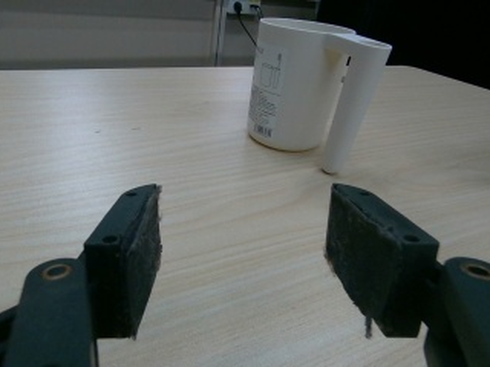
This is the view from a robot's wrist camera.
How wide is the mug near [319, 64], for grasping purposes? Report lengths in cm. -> roughly 8.7cm
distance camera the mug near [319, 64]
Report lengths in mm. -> The camera is 235mm from the mug near [319, 64].
